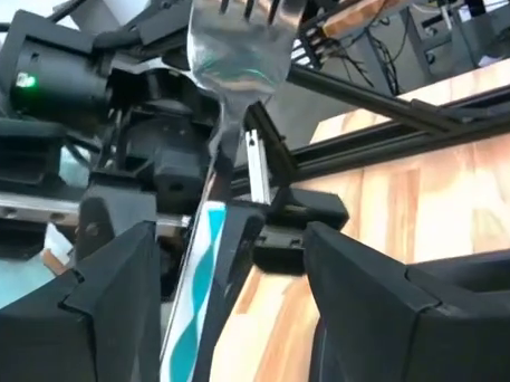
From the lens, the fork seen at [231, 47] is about 10.1 centimeters away.
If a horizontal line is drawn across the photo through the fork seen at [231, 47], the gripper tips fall below it.
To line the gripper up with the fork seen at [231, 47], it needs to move 0.2 centimeters left.
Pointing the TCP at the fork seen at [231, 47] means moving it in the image up.
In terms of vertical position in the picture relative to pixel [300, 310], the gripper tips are further up.
